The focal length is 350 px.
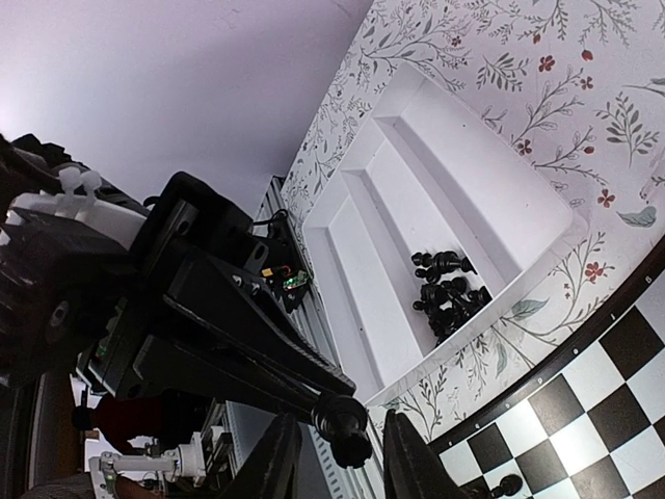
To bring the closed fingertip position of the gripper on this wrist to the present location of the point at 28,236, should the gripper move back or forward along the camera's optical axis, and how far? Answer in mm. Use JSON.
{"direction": "back", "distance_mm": 44}

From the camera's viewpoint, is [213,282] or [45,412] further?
[45,412]

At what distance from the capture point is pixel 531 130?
0.804 ft

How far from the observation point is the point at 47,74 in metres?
0.441

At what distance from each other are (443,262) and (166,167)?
0.589m

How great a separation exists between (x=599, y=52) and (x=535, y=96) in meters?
0.068

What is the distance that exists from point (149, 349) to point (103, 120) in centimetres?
62.9

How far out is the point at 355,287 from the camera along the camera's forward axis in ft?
1.375

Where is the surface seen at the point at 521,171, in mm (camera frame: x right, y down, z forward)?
(148, -60, 249)

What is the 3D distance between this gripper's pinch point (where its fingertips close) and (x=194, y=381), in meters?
0.058

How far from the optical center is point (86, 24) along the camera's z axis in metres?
0.419

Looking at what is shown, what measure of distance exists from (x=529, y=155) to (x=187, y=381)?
0.274 m

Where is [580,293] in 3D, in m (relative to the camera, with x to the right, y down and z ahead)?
(0.164, 0.031, 0.196)

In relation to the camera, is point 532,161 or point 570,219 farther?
point 532,161

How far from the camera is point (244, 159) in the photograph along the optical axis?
69.8 cm

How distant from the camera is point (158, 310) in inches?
4.70

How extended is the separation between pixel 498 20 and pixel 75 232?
0.381 metres

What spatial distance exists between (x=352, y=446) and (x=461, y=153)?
11.17 inches

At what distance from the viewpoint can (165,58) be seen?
0.515 meters

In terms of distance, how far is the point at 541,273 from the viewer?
0.215 metres

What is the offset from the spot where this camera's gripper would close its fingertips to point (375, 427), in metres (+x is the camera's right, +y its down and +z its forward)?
(0.043, 0.141, 0.251)

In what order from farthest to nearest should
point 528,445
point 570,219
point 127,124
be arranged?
point 127,124 > point 570,219 > point 528,445

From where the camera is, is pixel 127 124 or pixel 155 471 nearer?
pixel 127 124

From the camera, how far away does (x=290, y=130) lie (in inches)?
26.96

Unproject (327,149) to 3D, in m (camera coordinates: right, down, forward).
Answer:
(-0.010, -0.155, 0.549)

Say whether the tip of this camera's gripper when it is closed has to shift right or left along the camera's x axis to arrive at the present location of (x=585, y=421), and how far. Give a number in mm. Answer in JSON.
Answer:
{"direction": "right", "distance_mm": 151}

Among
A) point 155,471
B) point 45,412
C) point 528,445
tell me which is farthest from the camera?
point 45,412
